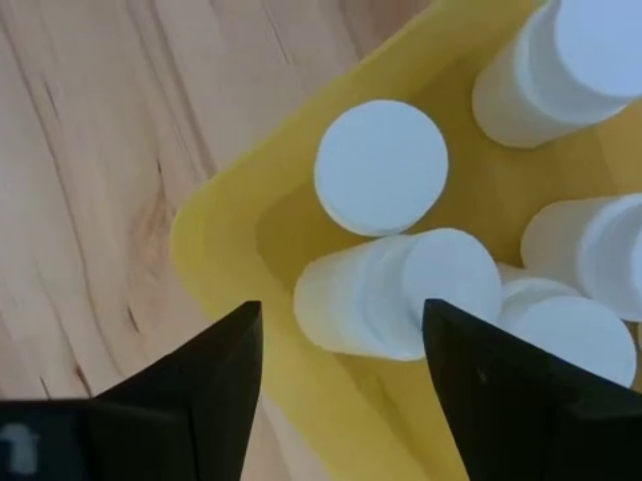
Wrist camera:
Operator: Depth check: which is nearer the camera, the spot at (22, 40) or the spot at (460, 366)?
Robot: The spot at (460, 366).
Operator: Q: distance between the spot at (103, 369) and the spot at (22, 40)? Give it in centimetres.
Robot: 16.2 cm.
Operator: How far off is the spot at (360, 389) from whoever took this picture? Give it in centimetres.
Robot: 19.5 cm.
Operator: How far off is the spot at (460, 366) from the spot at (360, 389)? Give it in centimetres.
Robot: 11.9 cm.
